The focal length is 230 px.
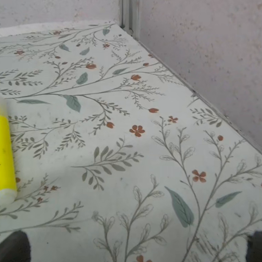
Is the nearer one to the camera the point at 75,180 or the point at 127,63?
the point at 75,180

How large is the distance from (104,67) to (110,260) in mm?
257

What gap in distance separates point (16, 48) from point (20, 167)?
0.253m

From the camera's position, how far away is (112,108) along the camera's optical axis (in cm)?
27.6

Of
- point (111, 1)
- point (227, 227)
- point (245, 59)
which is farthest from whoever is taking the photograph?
point (111, 1)

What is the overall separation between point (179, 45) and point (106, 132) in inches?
9.58

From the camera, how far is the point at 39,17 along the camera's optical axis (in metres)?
0.464

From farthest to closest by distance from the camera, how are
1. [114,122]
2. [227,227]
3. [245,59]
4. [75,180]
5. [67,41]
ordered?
[67,41] → [245,59] → [114,122] → [75,180] → [227,227]

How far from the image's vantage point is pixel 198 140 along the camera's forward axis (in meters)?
0.241

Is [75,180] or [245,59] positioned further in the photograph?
[245,59]

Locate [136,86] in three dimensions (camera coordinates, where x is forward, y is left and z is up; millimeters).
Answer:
(311, -8, 58)

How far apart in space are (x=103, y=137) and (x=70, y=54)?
19.3 centimetres

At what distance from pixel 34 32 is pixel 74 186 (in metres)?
0.350

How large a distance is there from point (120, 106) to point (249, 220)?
173mm

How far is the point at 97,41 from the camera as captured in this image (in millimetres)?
412

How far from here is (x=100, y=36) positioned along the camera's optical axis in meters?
0.429

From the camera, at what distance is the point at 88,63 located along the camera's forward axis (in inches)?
13.94

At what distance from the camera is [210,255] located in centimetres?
16.4

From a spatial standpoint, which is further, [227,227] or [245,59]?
[245,59]

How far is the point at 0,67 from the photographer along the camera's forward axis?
0.339m

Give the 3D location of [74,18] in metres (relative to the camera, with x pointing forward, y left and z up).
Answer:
(0.492, 0.124, 0.234)

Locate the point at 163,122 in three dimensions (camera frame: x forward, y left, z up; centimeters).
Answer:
(26.0, -3.8, 1.0)

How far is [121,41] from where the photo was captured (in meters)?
0.417
